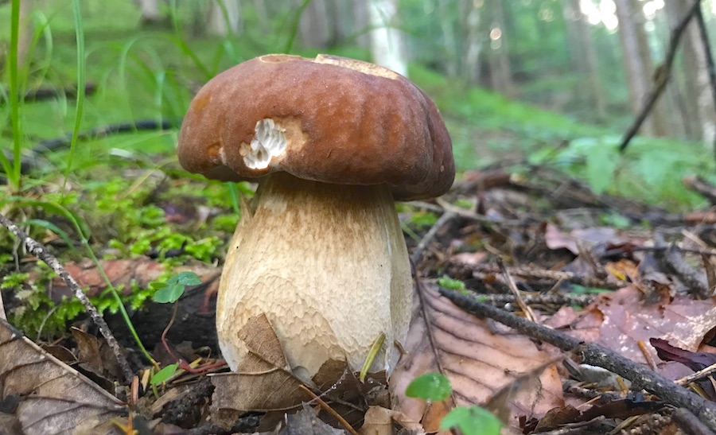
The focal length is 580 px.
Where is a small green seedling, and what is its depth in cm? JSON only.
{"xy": [170, 297], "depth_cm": 23.6}
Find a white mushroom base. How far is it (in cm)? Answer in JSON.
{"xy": [318, 274], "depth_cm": 23.1}
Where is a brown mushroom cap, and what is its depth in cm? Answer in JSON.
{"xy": [319, 126], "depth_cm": 20.6}
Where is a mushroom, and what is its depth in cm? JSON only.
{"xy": [319, 200], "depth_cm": 24.2}
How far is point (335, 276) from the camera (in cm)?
23.2
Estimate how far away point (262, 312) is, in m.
0.227
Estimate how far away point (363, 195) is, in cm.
24.8
